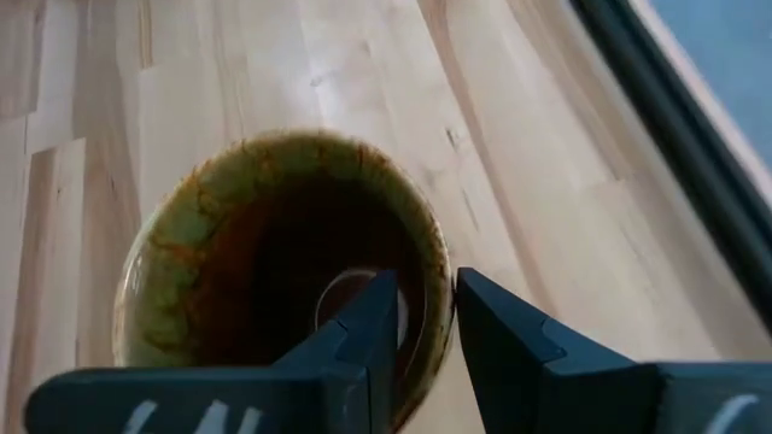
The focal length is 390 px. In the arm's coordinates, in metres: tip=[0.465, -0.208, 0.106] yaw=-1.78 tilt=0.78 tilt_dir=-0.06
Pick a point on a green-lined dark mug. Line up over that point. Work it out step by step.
Green-lined dark mug: pixel (298, 215)
Going straight down, the gripper lands at: (430, 285)
Gap right in the picture ≈ -0.051 m
Gap up in the picture ≈ 0.034 m
Picture right, in the arm's axes = (cos(yaw), sin(yaw)) = (cos(-1.78), sin(-1.78)) = (-0.208, -0.978)
Picture up, in the arm's axes = (-sin(yaw), cos(yaw)) = (0.978, -0.208)
Move = gap right × picture right + gap up × picture up = -0.051 × (-0.208, -0.978) + 0.034 × (0.978, -0.208) = (0.044, 0.043) m
Target = tip + move = (0.465, -0.208) + (0.044, 0.043) = (0.509, -0.165) m
Distance to move = √(0.044² + 0.043²) = 0.062 m
Already lined up (within 0.02 m)? 0.062 ≥ 0.02, so no
